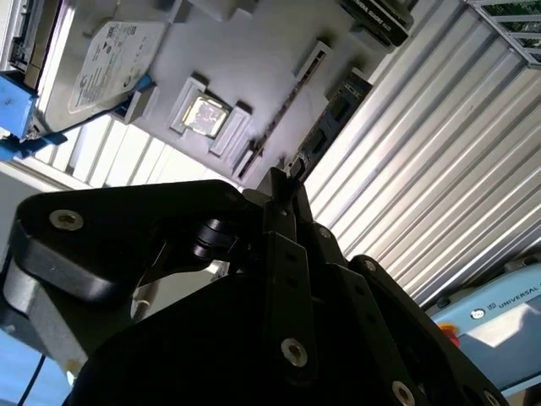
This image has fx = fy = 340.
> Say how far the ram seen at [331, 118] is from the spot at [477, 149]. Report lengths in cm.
27.8 cm
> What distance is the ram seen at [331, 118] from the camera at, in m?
0.130 m
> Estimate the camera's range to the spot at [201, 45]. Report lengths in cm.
28.8 cm
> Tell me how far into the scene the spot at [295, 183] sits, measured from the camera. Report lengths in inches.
5.6 in
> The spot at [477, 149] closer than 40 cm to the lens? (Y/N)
Y
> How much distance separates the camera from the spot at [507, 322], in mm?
410 mm
